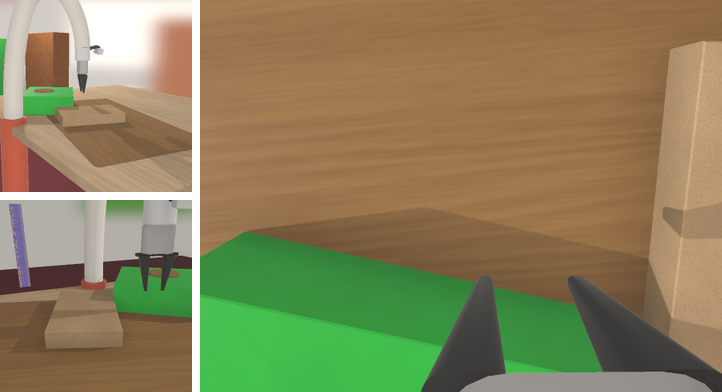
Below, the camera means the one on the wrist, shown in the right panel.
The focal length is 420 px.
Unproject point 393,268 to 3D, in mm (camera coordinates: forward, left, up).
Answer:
(247, 39, -42)

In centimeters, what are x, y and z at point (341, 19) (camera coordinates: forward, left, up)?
(22.3, 6.3, 9.3)

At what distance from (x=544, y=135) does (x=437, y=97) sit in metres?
0.062

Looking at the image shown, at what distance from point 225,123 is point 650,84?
0.771ft

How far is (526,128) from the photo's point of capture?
0.762 feet

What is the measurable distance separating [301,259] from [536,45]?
0.564 ft

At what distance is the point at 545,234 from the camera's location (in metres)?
0.246

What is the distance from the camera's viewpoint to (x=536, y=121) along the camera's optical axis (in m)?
0.231

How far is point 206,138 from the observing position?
9.44 inches

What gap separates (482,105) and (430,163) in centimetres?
4.3

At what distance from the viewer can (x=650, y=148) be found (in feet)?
0.762

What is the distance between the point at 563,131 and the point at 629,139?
3.8 centimetres

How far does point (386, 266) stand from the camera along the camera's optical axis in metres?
0.248

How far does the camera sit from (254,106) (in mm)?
235

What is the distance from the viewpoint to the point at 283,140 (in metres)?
0.239

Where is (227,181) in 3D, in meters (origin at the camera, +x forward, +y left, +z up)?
(0.245, 0.134, 0.009)

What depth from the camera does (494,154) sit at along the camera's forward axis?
0.236m
